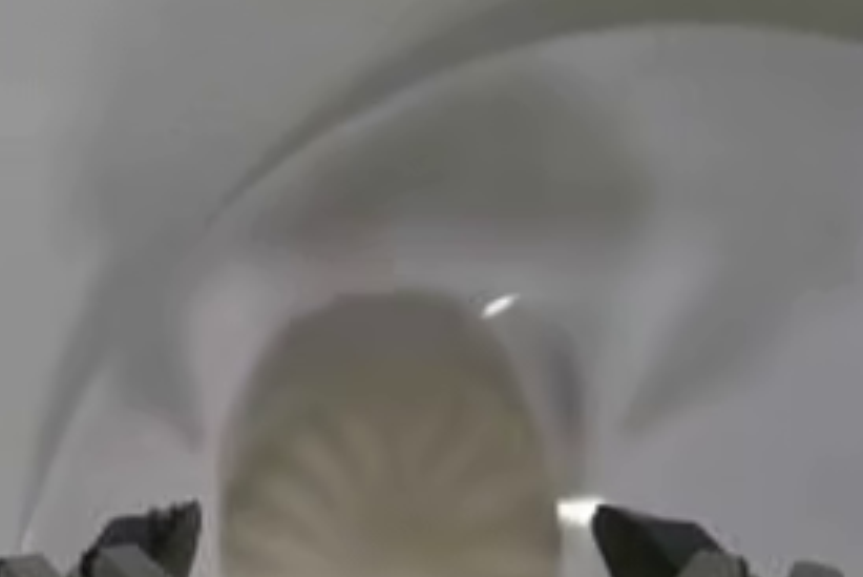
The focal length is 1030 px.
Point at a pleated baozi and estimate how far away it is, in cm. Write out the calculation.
Location: (388, 465)
Edges: (225, 455), (552, 455)
Size in pixels = 552 − 225 = 327 px
Physical size ≈ 7.4 cm
Depth = focal length × physical size / size in pixels = 1030 × 7.4 / 327 = 23.3 cm
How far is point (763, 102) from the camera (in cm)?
23.4
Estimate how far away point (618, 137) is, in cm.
23.6
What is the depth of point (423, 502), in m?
0.211
